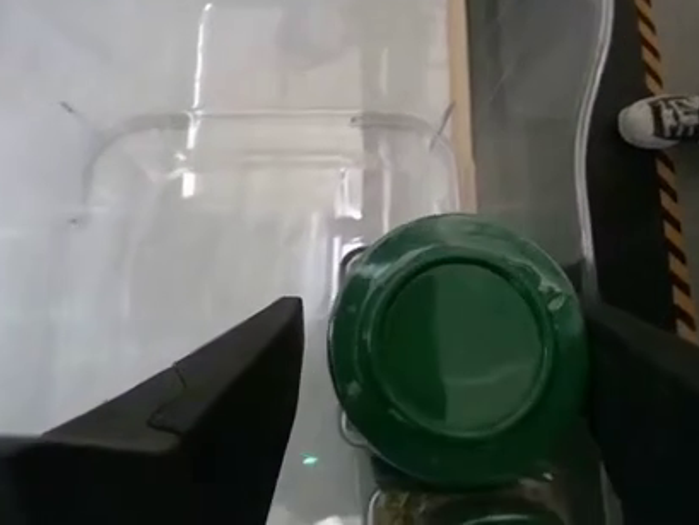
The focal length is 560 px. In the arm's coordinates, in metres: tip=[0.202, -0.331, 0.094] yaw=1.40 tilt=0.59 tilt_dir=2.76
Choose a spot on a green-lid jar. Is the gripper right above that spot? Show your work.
Green-lid jar: at (458, 339)
Where the gripper would land: (437, 319)
Gap right in the image: about 0.000 m
Gap up in the image: about -0.004 m
Image right, in the arm's axes = (cos(yaw), sin(yaw)) = (cos(1.40), sin(1.40)) = (0.170, 0.985)
Image up, in the arm's axes = (-sin(yaw), cos(yaw)) = (-0.985, 0.170)
Move = gap right * image right + gap up * image up = 0.000 * (0.170, 0.985) + (-0.004) * (-0.985, 0.170) = (0.004, -0.001) m
Goal = tip + move = (0.202, -0.331) + (0.004, -0.001) = (0.206, -0.332) m
Distance to move = sqrt(0.004^2 + (-0.001)^2) = 0.004 m
Lined up (within 0.02 m)? 0.004 < 0.02, so yes
